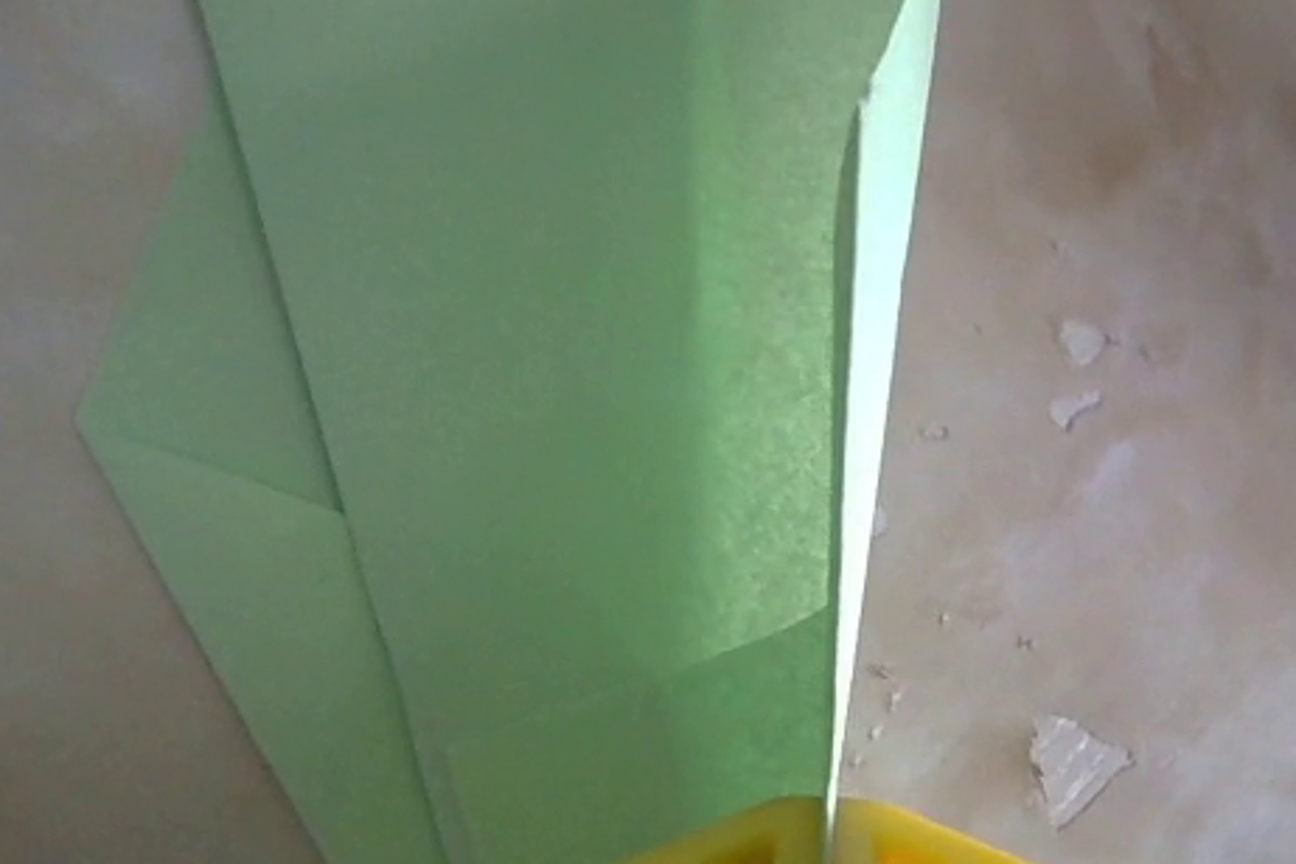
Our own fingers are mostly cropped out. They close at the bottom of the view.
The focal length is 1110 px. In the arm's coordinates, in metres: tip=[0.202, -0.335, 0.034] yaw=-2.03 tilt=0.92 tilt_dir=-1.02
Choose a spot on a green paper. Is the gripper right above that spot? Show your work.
Green paper: pixel (568, 307)
Where the gripper would land: (706, 845)
Error right in the image: about -0.019 m
Error up in the image: about 0.053 m
Image right, in the arm's axes = (cos(yaw), sin(yaw)) = (cos(-2.03), sin(-2.03)) = (-0.443, -0.896)
Image up, in the arm's axes = (-sin(yaw), cos(yaw)) = (0.896, -0.443)
Move = error right * image right + error up * image up = -0.019 * (-0.443, -0.896) + 0.053 * (0.896, -0.443) = (0.056, -0.006) m
Goal = tip + move = (0.202, -0.335) + (0.056, -0.006) = (0.258, -0.341) m
Distance to move = sqrt(0.056^2 + (-0.006)^2) = 0.056 m
Lined up (within 0.02 m)? 0.056 >= 0.02, so no
